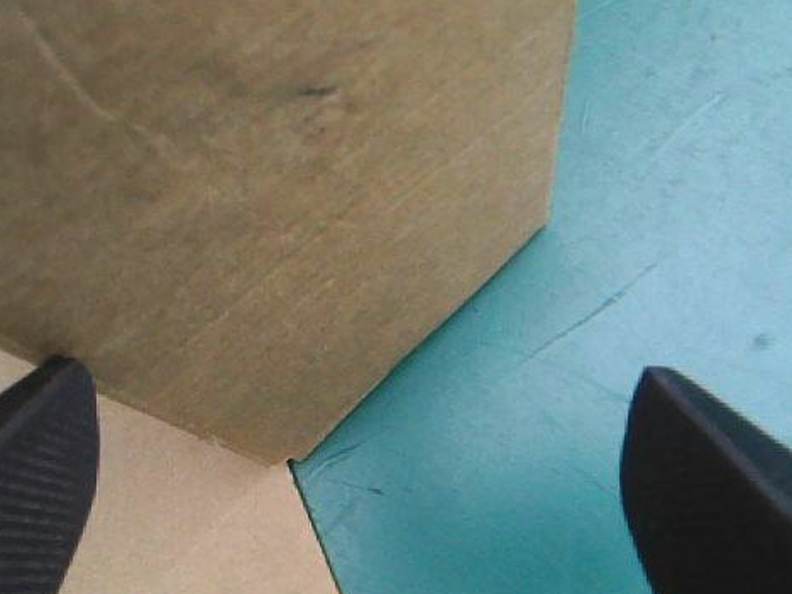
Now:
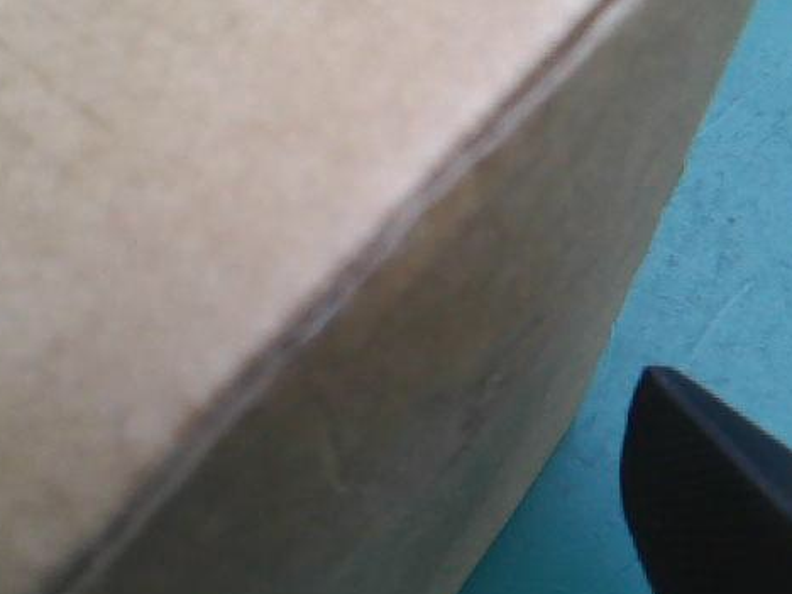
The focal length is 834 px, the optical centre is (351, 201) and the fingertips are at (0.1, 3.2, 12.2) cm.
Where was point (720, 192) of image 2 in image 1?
[706, 10]
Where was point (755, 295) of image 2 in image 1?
[723, 107]
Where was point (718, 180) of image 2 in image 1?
out of view
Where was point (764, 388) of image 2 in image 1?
[716, 189]
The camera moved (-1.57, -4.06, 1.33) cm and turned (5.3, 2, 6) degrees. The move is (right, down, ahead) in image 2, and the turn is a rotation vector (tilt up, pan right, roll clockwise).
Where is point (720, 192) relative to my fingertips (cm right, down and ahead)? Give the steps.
Same point in image 1: (706, 10)
Lens distortion: small
Without the rotation = (706, 10) rotated by (-5.3, -2, -6) degrees = (649, 58)
Disparity in y = 58 - 192 = -134 px
Pixels from centre = 58 - 201 = -143 px
Depth = (focal length * move down - pixels from centre * move ahead) / disparity = (834 * (-4.06) - (-143) * 1.33) / (-134) = (-3386.04 - (-190.19)) / (-134) = -3195.85 / (-134) = 23.8 cm
Right of the camera = (x - centre x) * depth / focal length = (720 - 351) * 23.8 / 834 = 10.5 cm
Down from the camera = (y - centre y) * depth / focal length = (192 - 201) * 23.8 / 834 = -0.3 cm
From the fingertips = (right, down, depth) - fingertips = (10.5, -0.3, 23.8) - (0.1, 3.2, 12.2) = (10.4, -3.5, 11.6) cm
Would closing now pinch that exact spot? no
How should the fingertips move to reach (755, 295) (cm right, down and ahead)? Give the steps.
Same point in image 1: (723, 107)
Lens distortion: small
Without the rotation = (723, 107) rotated by (-5.3, -2, -6) degrees = (678, 149)
Disparity in y = 149 - 295 = -146 px
Pixels from centre = 149 - 201 = -52 px
Depth = (focal length * move down - pixels from centre * move ahead) / disparity = (834 * (-4.06) - (-52) * 1.33) / (-146) = (-3386.04 - (-69.16)) / (-146) = -3316.88 / (-146) = 22.7 cm
Right of the camera = (x - centre x) * depth / focal length = (755 - 351) * 22.7 / 834 = 11.0 cm
Down from the camera = (y - centre y) * depth / focal length = (295 - 201) * 22.7 / 834 = 2.6 cm
From the fingertips = (right, down, depth) - fingertips = (11.0, 2.6, 22.7) - (0.1, 3.2, 12.2) = (10.9, -0.6, 10.5) cm
Would closing now pinch that exact spot? no
